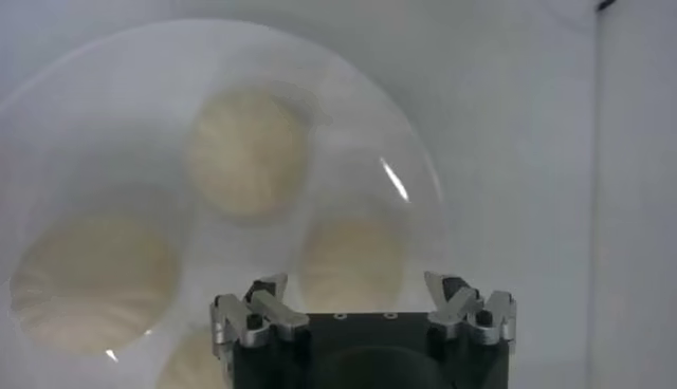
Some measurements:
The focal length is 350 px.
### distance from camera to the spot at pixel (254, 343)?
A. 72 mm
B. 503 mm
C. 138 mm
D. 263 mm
C

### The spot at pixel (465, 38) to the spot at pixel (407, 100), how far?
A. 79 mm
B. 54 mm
A

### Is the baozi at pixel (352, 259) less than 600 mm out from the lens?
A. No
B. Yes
B

